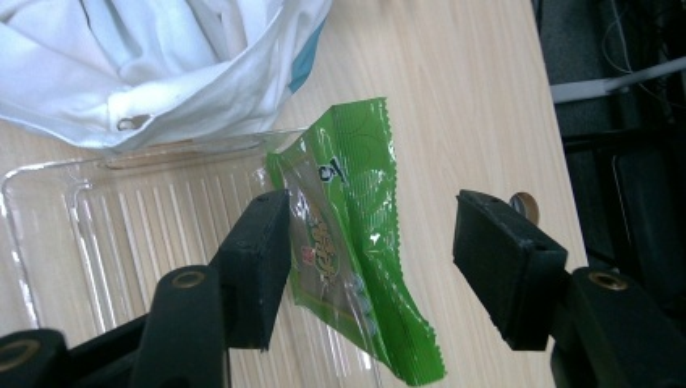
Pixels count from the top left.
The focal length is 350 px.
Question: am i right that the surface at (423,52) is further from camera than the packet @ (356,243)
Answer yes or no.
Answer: yes

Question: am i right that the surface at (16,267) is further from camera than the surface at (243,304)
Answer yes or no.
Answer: yes

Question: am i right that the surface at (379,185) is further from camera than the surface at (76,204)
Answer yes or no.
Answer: no

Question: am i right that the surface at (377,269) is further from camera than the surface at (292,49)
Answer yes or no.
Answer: no

